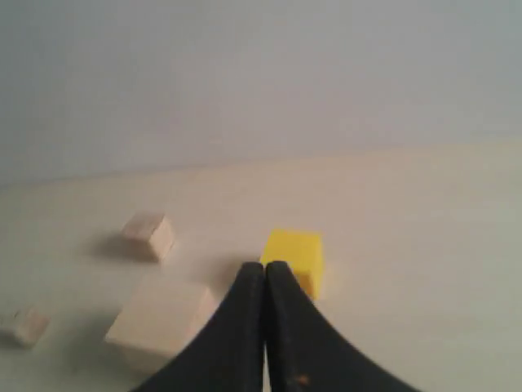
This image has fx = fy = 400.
I need to move sideways to line up with the smallest cube seen at (x=149, y=232), and the move is 0.144 metres left.
I need to move sideways to line up with the large cube seen at (x=298, y=248), and the move is 0.046 metres right.
The smallest cube seen at (x=149, y=232) lies ahead of the gripper tips, along the gripper axis, by 0.381 metres.
